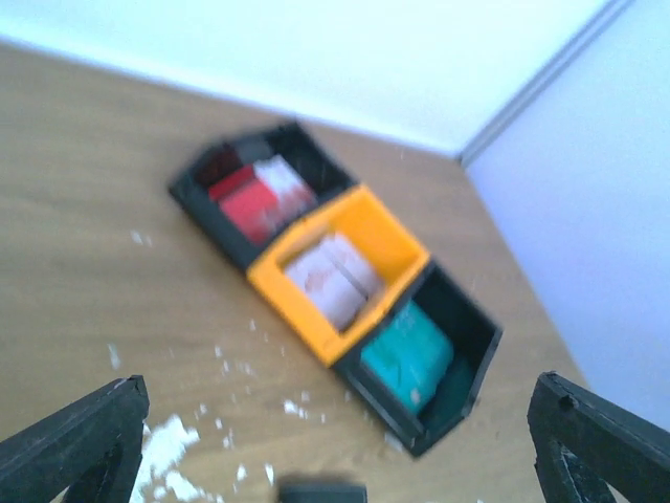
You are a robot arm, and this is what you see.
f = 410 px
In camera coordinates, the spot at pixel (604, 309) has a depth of 670 mm.
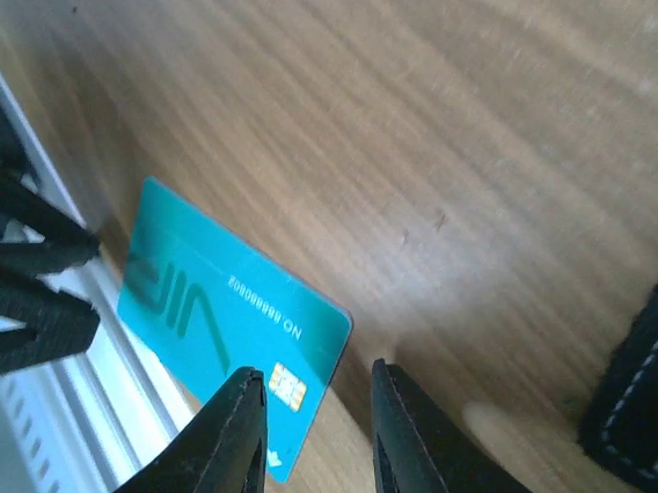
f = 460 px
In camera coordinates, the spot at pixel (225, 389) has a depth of 81 mm.
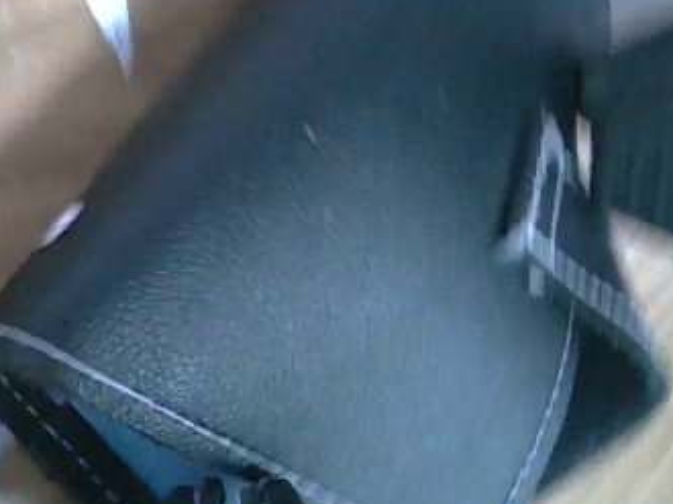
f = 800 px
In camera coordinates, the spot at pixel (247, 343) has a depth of 87 mm.
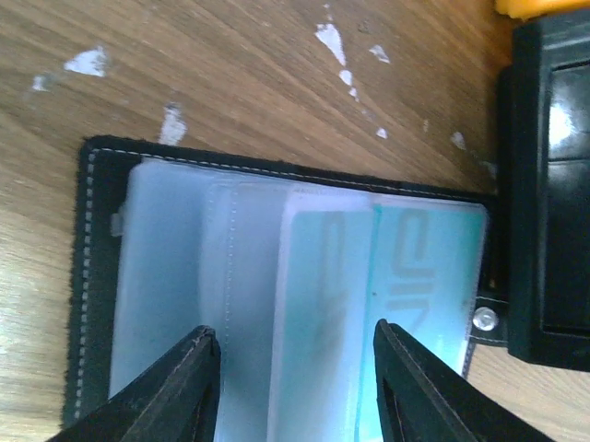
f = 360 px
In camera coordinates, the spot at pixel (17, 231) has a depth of 86 mm.
